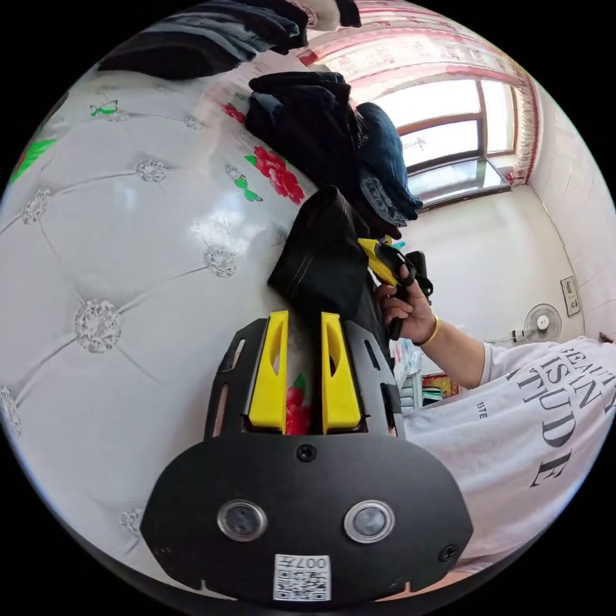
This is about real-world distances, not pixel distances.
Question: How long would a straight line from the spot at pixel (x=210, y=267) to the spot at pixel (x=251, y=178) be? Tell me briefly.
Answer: 17.0 centimeters

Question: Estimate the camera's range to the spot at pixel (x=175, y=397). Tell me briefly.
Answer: About 9.2 centimeters from the camera.

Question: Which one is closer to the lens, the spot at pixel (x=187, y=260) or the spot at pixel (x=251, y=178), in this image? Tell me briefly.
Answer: Looks like the spot at pixel (x=187, y=260).

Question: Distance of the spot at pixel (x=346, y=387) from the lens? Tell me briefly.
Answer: About 7.4 centimeters from the camera.

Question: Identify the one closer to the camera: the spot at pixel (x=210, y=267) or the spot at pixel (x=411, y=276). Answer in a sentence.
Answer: The spot at pixel (x=210, y=267) is closest.

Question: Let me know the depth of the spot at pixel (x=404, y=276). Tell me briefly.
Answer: Roughly 24.8 centimeters.

